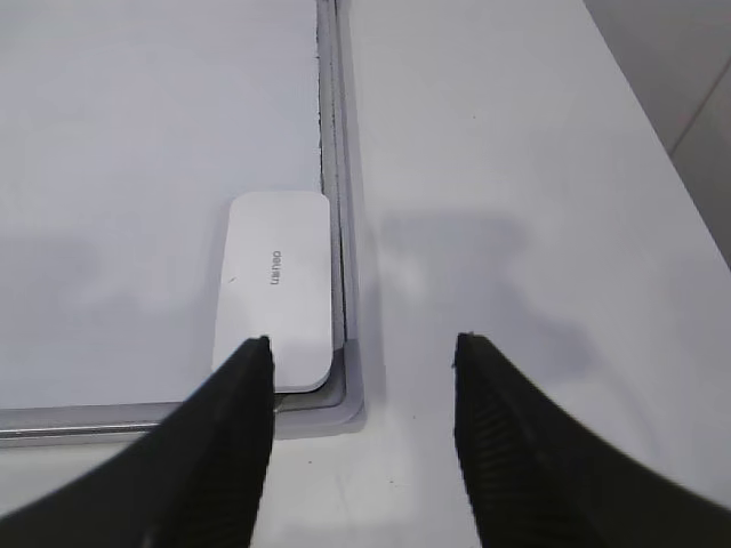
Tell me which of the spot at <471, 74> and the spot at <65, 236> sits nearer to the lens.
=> The spot at <65, 236>.
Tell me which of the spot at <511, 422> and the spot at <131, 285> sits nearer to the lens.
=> The spot at <511, 422>.
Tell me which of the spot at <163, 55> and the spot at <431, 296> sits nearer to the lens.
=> The spot at <431, 296>.
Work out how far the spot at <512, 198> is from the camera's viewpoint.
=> 40.0 cm.
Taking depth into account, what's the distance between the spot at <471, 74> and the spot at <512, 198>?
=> 13.9 cm.
